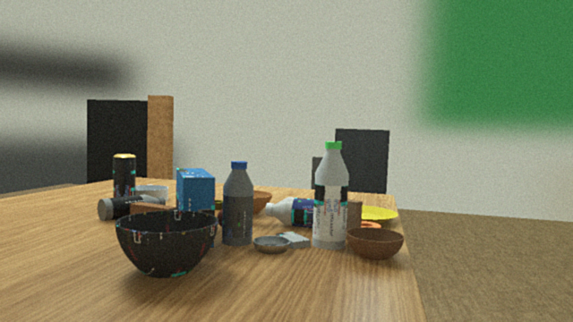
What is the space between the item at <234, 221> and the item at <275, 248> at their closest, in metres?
Roughly 0.02 meters.
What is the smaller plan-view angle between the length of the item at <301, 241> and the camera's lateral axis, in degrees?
Roughly 59°.
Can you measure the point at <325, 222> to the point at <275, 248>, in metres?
Roughly 0.11 meters.
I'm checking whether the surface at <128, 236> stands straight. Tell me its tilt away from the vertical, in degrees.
Roughly 7°.
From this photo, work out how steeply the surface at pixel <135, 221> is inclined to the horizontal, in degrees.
Roughly 82°.
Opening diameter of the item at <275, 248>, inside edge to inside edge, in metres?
Roughly 0.06 meters.
